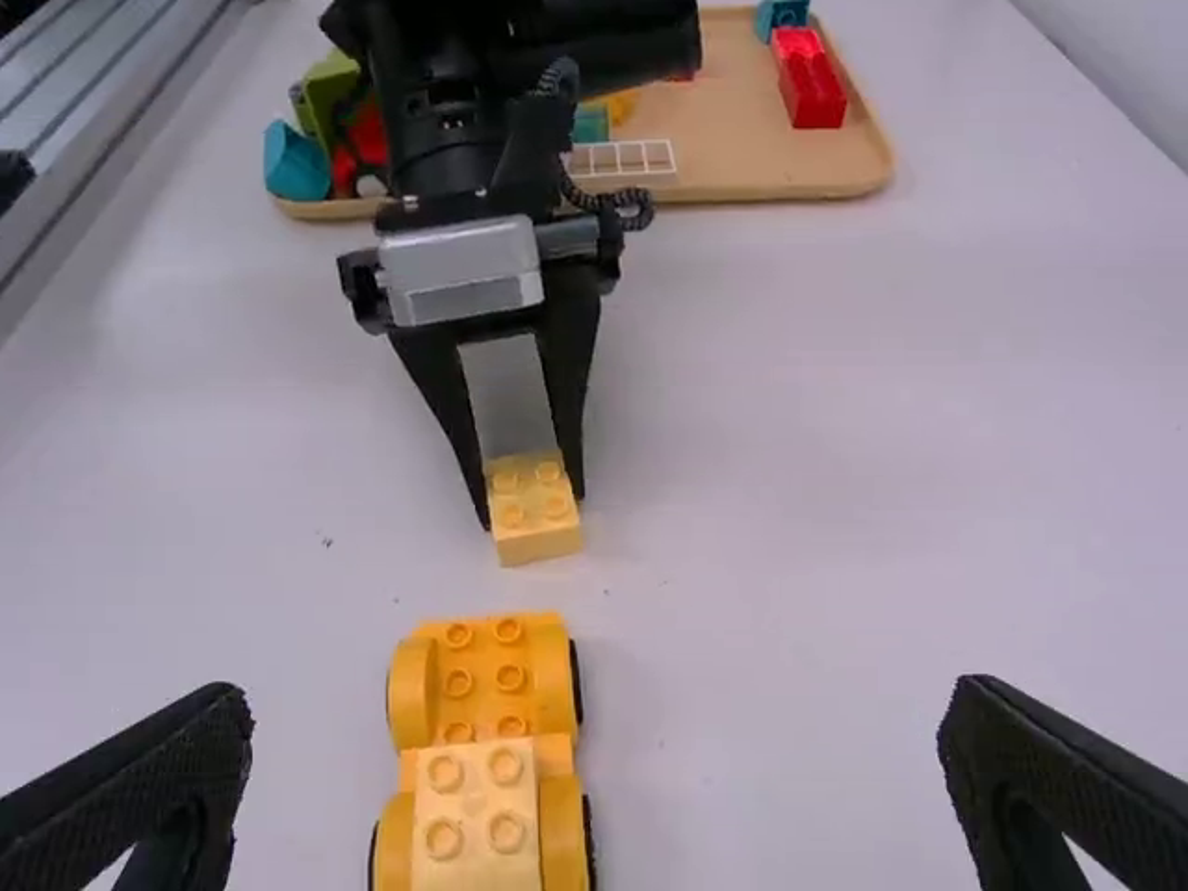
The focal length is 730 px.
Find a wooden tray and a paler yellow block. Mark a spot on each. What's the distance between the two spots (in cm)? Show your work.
Wooden tray: pixel (736, 143), depth ≈ 46.7 cm
Paler yellow block: pixel (529, 492), depth ≈ 27.9 cm
Difference across the image ≈ 24.4 cm
Depth difference = 46.7 - 27.9 = 18.8 cm
Total distance = √(difference across the image² + depth difference²) = √(24.4² + 18.8²) = 30.8 cm
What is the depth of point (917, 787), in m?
0.223
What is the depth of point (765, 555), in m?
0.277
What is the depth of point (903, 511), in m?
0.288
